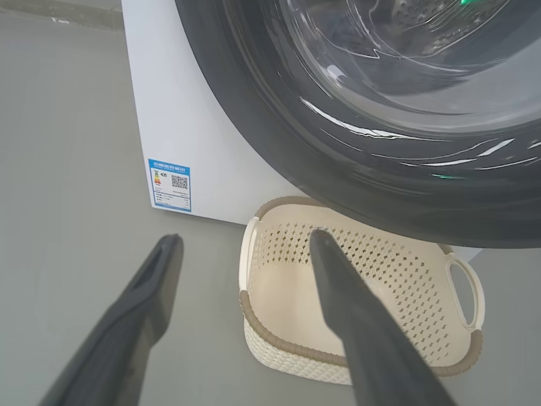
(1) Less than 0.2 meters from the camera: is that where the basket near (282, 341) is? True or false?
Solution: false
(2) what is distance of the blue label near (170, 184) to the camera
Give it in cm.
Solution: Approximately 50.1 centimeters.
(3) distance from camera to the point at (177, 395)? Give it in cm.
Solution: Somewhere near 38.7 centimeters.
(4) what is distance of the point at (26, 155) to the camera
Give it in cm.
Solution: Looks like 59.7 centimeters.
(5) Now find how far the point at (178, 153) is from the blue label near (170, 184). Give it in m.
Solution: Estimated: 0.073 meters.
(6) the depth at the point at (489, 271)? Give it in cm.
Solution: 59.1 centimeters or so.
